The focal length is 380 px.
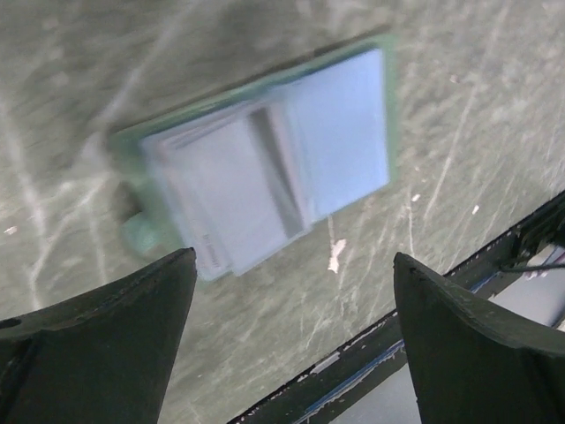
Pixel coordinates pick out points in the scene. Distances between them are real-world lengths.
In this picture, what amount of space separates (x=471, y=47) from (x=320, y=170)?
5.58 inches

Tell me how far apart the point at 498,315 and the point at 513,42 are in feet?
0.900

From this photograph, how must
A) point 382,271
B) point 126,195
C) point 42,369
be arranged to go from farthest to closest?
point 382,271, point 126,195, point 42,369

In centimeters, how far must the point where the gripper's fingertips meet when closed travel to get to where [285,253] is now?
11.1

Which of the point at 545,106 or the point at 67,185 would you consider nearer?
the point at 67,185

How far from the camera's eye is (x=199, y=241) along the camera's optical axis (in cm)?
20.5

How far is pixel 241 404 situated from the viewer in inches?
12.79

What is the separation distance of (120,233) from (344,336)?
24.2 cm

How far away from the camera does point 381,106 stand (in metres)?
0.230

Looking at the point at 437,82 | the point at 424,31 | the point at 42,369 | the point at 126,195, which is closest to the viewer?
the point at 42,369

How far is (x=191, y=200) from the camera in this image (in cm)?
19.1

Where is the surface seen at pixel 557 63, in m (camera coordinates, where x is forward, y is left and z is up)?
(0.318, -0.243, 0.132)

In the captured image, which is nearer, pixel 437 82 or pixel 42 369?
pixel 42 369

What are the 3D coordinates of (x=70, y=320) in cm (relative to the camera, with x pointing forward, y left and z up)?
(8.3, 4.5, -2.3)

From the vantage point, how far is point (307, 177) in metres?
0.226

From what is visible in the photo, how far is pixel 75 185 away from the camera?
171 mm

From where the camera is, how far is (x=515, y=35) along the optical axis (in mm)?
270

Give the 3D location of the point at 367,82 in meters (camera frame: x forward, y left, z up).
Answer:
(0.215, -0.049, 0.074)

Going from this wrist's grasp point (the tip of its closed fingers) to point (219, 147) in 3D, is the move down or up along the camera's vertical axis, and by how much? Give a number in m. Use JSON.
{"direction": "up", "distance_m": 0.049}

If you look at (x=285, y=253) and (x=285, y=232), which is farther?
(x=285, y=253)

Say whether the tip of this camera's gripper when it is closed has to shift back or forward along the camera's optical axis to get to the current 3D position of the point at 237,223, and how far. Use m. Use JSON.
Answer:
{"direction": "forward", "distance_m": 0.062}

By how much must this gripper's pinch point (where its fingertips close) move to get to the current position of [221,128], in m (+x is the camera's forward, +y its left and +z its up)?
(0.032, 0.033, 0.057)

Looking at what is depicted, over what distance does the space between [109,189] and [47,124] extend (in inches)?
1.45

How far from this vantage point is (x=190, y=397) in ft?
0.937

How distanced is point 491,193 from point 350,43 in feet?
0.828

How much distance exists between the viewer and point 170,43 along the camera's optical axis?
162mm
